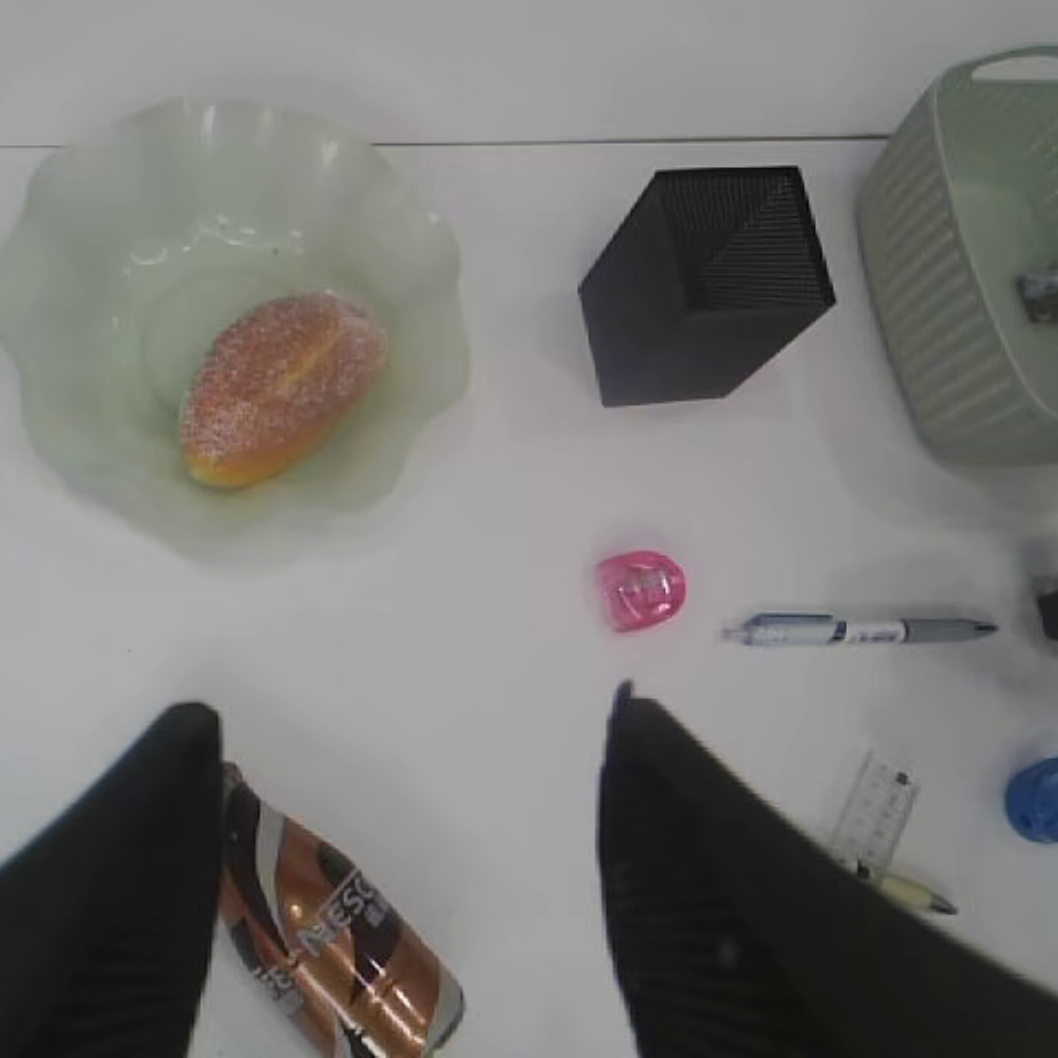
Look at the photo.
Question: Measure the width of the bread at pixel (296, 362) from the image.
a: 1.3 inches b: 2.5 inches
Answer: b

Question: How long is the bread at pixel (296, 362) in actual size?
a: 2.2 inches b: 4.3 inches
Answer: b

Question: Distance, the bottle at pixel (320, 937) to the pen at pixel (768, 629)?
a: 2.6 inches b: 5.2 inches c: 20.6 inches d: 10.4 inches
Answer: d

